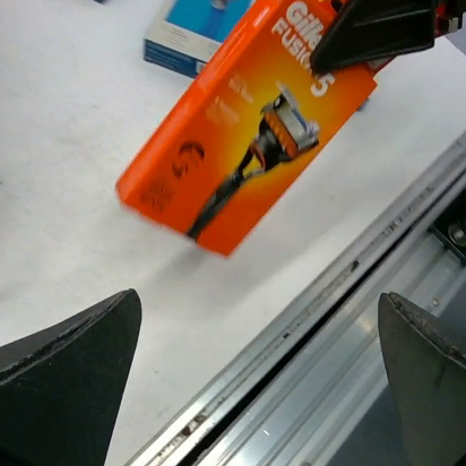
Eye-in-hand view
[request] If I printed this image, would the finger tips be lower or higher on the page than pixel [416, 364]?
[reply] higher
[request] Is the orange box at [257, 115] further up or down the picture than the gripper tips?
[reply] up
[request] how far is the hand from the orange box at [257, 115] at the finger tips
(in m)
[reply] 0.177
